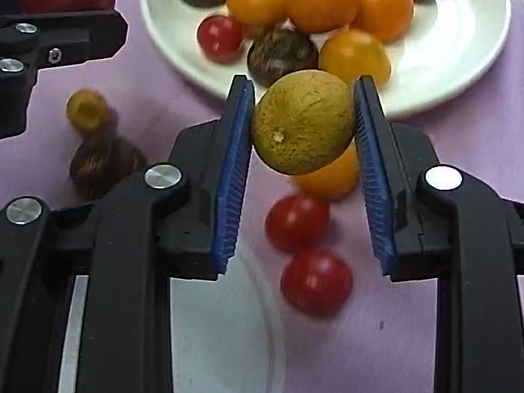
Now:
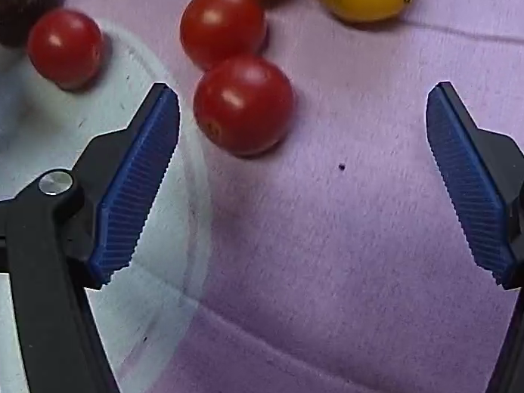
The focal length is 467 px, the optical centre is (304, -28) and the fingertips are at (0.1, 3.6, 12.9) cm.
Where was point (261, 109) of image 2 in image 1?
[329, 287]
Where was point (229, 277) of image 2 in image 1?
out of view
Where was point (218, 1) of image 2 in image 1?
[296, 207]
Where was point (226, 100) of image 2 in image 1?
[308, 283]
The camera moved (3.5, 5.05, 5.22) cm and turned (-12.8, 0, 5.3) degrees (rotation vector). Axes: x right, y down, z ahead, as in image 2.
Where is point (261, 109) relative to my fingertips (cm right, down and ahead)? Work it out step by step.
In image 1: (329, 287)
Lens distortion: too large to triangulate
Estimated depth ≈ 12.9 cm
Right of the camera = (x - centre x) * depth / focal length = (261 - 304) * 12.9 / 467 = -1.2 cm
Down from the camera = (y - centre y) * depth / focal length = (109 - (-28)) * 12.9 / 467 = 3.8 cm
From the fingertips = (right, down, depth) - fingertips = (-1.2, 3.8, 12.9) - (0.1, 3.6, 12.9) = (-1.3, 0.2, 0.0) cm
Between the fingers? yes
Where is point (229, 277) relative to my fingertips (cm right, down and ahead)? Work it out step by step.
In image 1: out of view, so can't triangulate
Estimated depth ≈ 11.6 cm
Right of the camera ≈ -2.2 cm
Down from the camera ≈ 9.1 cm
From the fingertips = (right, down, depth) - fingertips = (-2.2, 9.1, 11.6) - (0.1, 3.6, 12.9) = (-2.3, 5.5, -1.3) cm
Between the fingers? no
